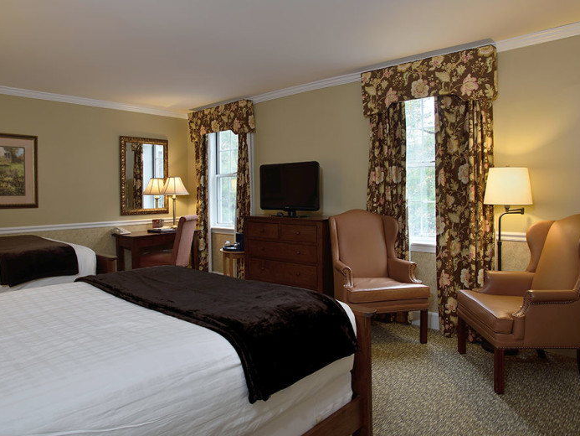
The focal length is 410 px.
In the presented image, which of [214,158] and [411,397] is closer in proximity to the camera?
[411,397]

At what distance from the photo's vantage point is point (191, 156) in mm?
6363

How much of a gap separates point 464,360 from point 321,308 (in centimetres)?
178

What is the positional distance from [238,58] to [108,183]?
2.76 m

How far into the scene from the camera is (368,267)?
12.9 feet

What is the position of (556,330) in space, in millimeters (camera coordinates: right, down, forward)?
(1666, 702, 2560)

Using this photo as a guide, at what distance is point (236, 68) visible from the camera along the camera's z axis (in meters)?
4.13

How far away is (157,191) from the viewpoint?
5697 millimetres

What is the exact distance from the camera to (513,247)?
3445 mm

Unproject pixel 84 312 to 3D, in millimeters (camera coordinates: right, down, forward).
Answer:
(-973, 445, 1955)

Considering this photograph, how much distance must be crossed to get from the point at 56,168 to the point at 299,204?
3.01 meters

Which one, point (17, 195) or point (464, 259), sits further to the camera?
point (17, 195)

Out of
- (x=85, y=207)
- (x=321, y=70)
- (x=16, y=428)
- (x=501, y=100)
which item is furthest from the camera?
(x=85, y=207)

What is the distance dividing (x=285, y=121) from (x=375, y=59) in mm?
1455

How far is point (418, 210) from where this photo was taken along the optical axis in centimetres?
407

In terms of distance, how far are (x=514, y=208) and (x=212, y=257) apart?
13.4ft

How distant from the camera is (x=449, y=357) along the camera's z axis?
126 inches

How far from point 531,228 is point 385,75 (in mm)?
1925

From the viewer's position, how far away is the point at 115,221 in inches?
220

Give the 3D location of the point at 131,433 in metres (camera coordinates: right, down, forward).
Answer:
(-0.47, 0.63, 1.22)

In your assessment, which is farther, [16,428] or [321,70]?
[321,70]

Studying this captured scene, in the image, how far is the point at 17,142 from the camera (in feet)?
15.5

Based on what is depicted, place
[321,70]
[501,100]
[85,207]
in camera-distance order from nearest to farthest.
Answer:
[501,100] → [321,70] → [85,207]
